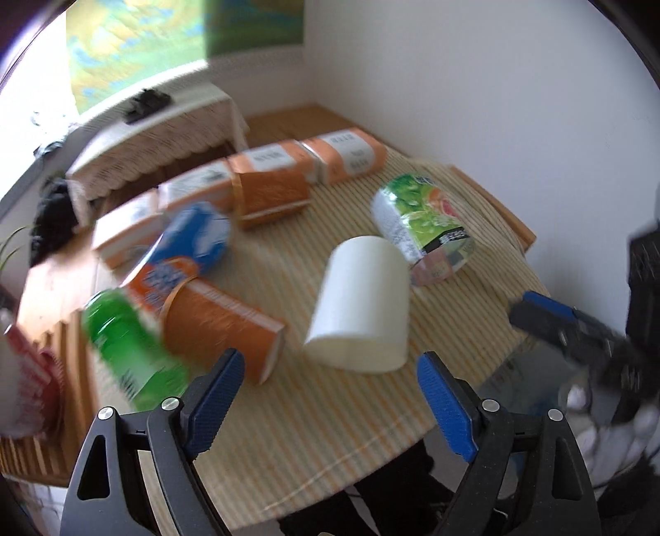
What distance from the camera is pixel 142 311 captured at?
0.607 ft

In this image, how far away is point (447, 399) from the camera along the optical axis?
0.258 ft

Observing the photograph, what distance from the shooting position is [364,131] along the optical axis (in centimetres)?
126.4

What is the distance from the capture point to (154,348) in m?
0.16

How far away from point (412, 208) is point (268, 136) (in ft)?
4.08

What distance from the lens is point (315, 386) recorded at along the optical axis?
204 mm

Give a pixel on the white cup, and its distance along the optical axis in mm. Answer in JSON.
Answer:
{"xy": [361, 305], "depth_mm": 169}

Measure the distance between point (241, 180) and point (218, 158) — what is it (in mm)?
906

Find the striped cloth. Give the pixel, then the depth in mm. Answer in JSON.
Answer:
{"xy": [330, 412], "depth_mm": 191}

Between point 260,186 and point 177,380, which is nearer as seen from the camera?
point 177,380

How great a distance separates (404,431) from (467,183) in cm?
48.0

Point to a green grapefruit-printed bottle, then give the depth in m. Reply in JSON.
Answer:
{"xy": [421, 227], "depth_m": 0.221}

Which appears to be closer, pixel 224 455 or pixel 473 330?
pixel 224 455

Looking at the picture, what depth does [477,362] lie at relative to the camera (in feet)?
0.71

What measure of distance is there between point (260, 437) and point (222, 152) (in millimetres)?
1099

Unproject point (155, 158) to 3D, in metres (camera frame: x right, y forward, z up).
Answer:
(-0.660, 0.700, 0.461)

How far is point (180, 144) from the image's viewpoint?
72.1 centimetres

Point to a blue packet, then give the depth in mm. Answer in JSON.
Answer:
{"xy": [194, 239], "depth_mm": 221}

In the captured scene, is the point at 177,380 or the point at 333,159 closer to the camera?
the point at 177,380

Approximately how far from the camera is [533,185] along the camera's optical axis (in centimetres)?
62.4

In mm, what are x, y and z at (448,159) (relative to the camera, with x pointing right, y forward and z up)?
(495, 907, 514)
